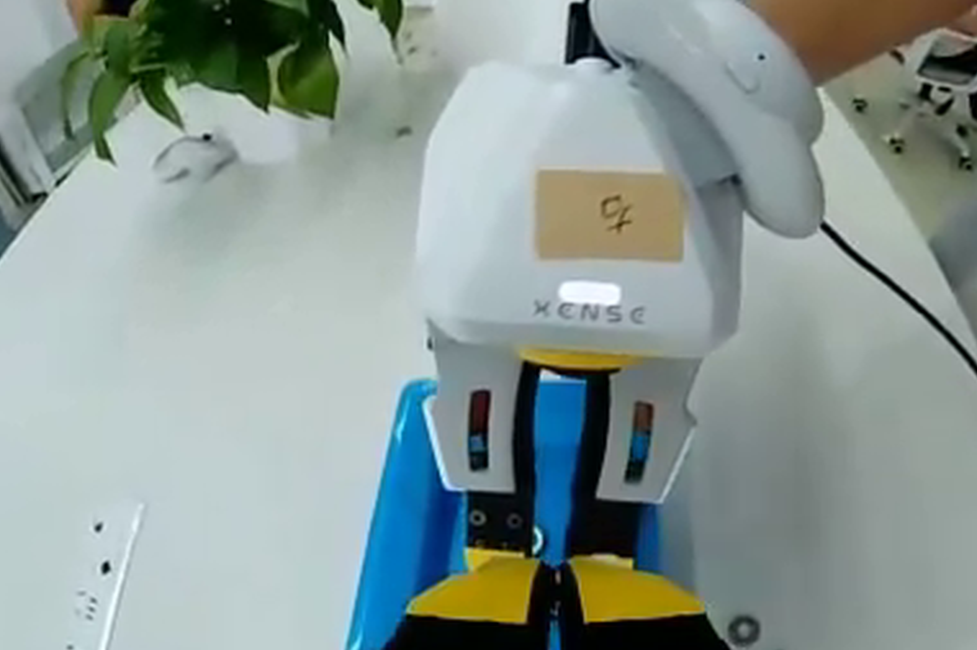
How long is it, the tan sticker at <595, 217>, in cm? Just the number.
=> 2.5
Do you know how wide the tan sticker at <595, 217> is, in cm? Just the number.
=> 1.5
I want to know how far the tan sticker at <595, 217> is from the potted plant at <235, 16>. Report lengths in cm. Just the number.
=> 43.4
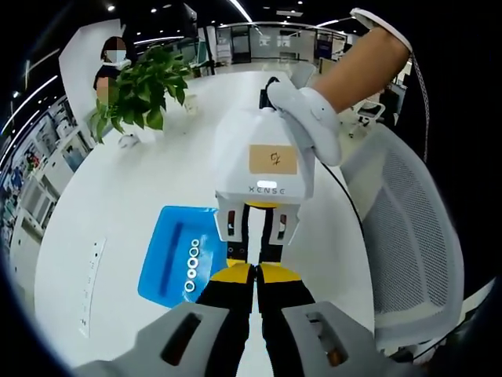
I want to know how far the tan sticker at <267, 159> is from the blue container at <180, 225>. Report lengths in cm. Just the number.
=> 27.0
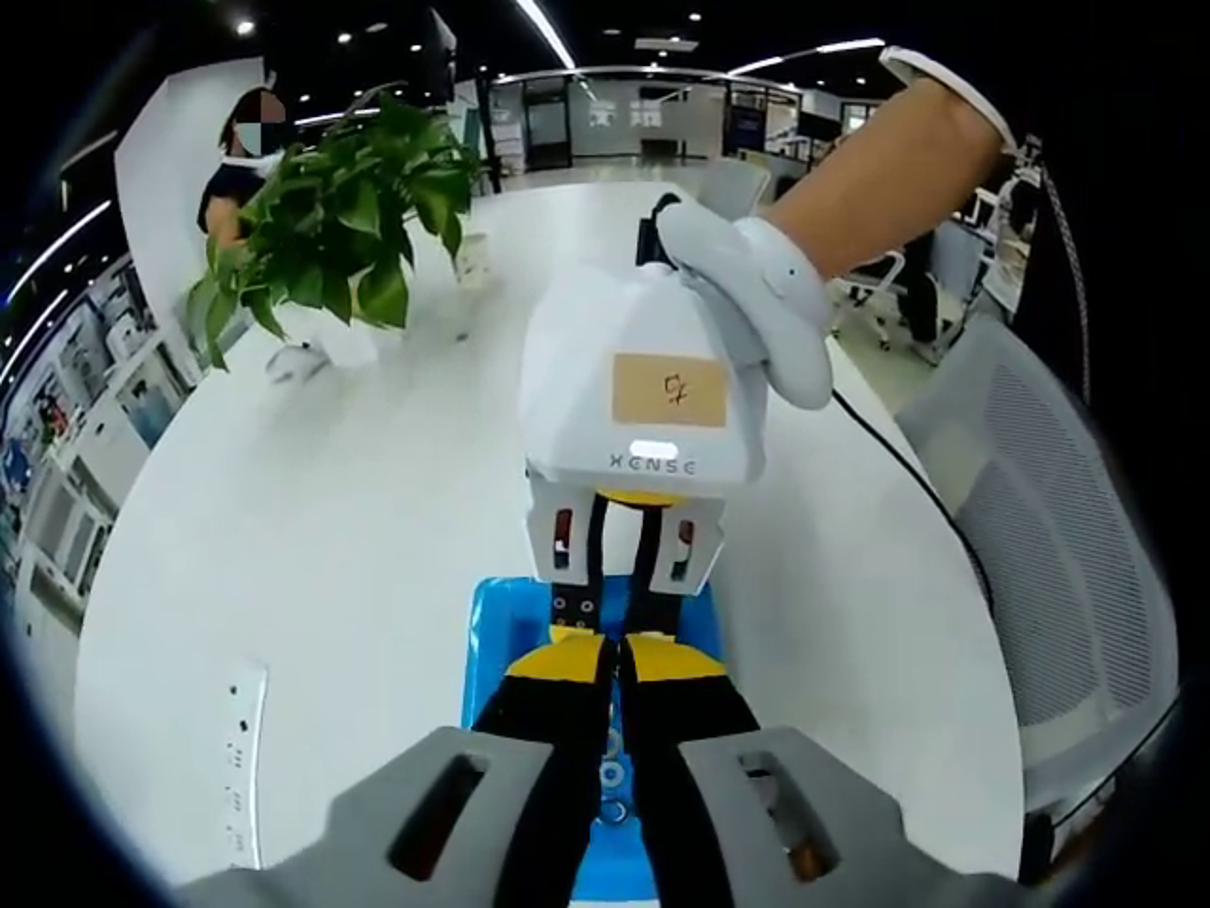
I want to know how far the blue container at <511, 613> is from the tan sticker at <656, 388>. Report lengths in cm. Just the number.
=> 17.7
